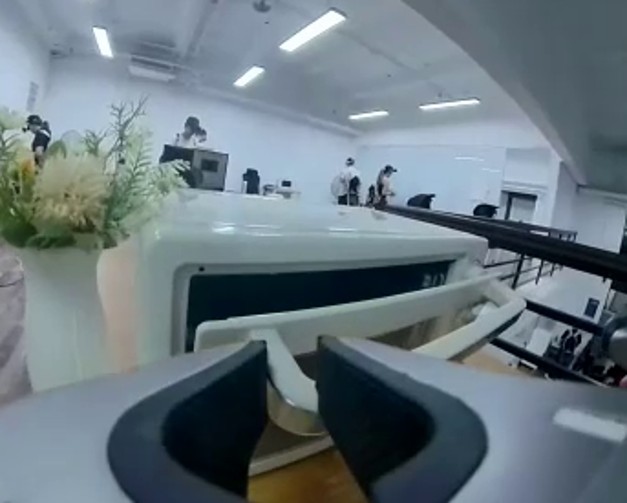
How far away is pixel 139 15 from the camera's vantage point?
9.084 ft

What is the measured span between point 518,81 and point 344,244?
8.973 ft

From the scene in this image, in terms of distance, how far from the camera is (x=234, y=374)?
0.080 meters

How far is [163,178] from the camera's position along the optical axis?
0.193m

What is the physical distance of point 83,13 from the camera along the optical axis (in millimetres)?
2329

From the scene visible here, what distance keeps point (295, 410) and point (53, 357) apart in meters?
0.221

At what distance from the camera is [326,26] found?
2.470 meters

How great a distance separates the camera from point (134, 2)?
96.05 inches

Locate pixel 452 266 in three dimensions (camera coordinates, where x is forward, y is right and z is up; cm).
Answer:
(33.4, 17.6, -2.2)

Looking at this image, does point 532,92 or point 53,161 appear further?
point 532,92

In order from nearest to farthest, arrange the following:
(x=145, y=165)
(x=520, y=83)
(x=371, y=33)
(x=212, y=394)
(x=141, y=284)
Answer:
(x=212, y=394) → (x=141, y=284) → (x=145, y=165) → (x=520, y=83) → (x=371, y=33)

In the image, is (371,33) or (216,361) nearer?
(216,361)

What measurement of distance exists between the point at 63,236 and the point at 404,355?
221 mm

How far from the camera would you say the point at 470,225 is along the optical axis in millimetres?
1017

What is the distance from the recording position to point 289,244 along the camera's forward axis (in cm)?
18.5

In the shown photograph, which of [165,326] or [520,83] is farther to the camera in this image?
[520,83]

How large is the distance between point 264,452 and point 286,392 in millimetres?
216

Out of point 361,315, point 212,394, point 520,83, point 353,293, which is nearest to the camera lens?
point 212,394

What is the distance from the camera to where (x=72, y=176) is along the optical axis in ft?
0.498

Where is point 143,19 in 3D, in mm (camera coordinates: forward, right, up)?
(2880, -2638, 3548)

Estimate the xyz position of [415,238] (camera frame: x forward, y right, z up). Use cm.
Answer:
(26.5, 10.1, 1.1)

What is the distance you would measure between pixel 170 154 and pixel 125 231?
9.506 ft
